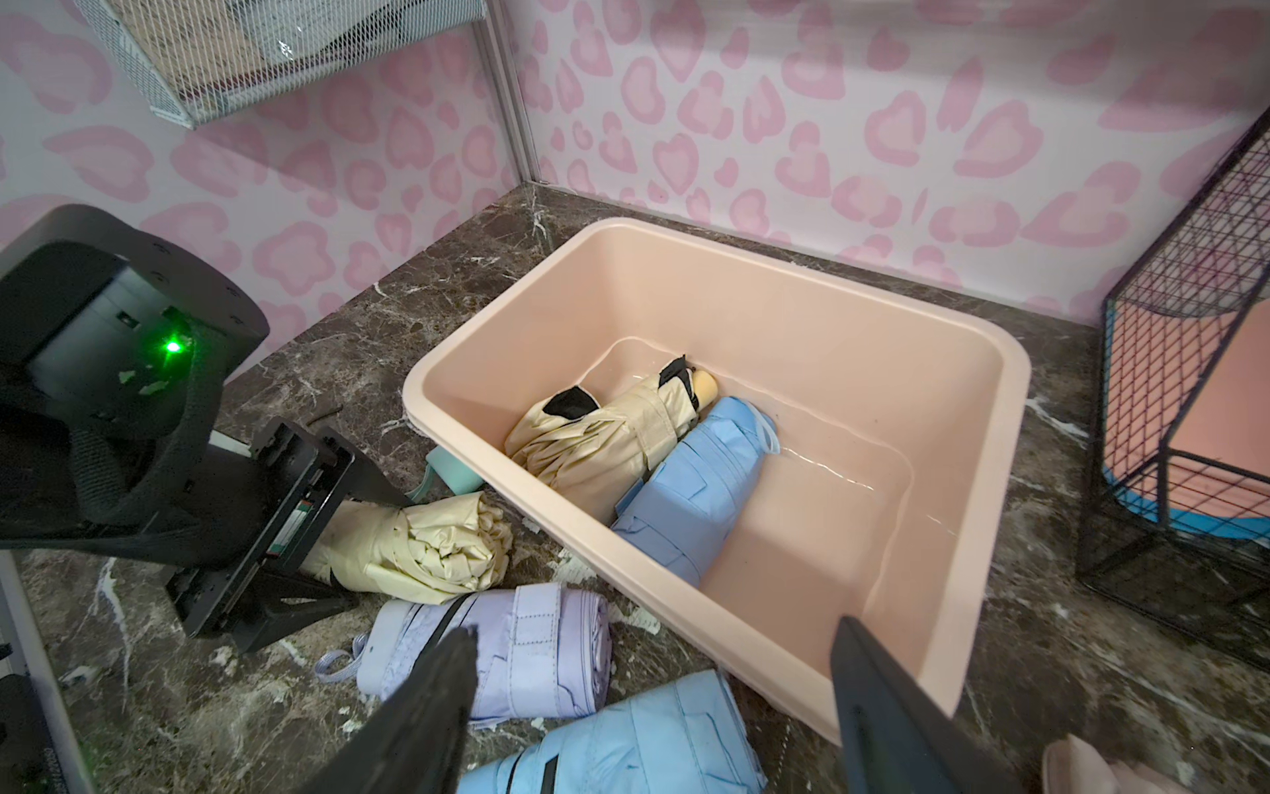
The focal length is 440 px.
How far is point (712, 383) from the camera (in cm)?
36.4
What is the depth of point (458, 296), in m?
0.572
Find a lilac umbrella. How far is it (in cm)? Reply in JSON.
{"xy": [523, 647], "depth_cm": 26.4}
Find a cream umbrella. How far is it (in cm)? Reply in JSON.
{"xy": [426, 550], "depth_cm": 28.7}
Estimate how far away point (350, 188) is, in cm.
58.4
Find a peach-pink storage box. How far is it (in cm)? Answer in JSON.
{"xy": [791, 324], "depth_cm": 31.1}
